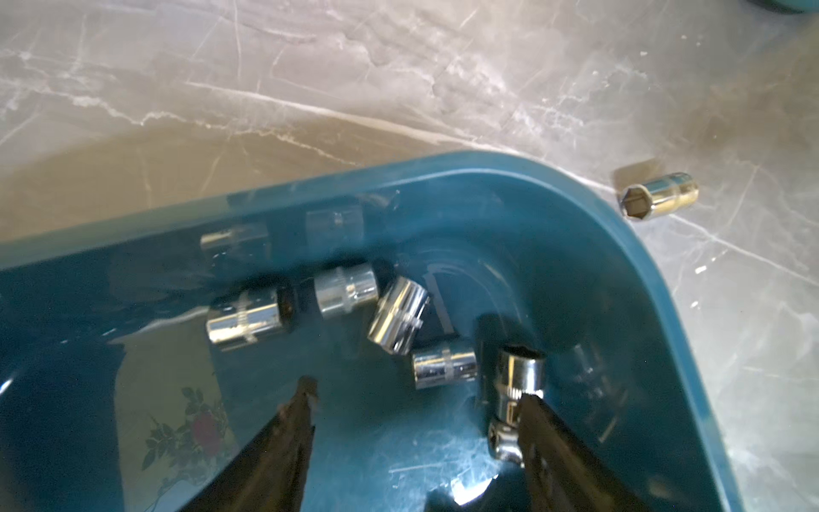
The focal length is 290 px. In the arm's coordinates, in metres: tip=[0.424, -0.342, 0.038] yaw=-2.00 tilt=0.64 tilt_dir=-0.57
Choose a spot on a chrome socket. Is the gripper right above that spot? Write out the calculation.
Chrome socket: at (518, 376)
Going straight down, the gripper lands at: (405, 387)
Offset right in the image: about 0.042 m
Offset up in the image: about 0.006 m
Image right, in the arm's axes = (cos(yaw), sin(yaw)) = (cos(-2.00), sin(-2.00)) = (-0.416, -0.909)
Image up, in the arm's axes = (-sin(yaw), cos(yaw)) = (0.909, -0.416)
Move = offset right * image right + offset up * image up = 0.042 * (-0.416, -0.909) + 0.006 * (0.909, -0.416) = (-0.012, -0.041) m
Target = tip + move = (0.424, -0.342) + (-0.012, -0.041) = (0.412, -0.383) m
Length of the move = sqrt((-0.012)^2 + (-0.041)^2) = 0.043 m
Lined up (within 0.02 m)? 0.043 >= 0.02, so no
